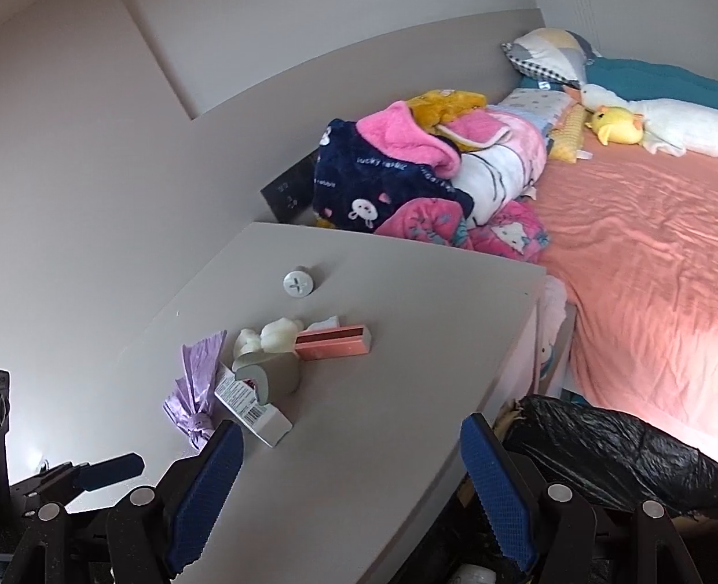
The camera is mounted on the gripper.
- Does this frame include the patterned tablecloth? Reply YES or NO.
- NO.
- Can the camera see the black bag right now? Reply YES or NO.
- YES.
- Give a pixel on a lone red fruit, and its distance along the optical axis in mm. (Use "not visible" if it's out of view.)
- not visible
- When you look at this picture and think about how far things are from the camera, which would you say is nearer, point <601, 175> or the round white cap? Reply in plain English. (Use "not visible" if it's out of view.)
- The round white cap is nearer.
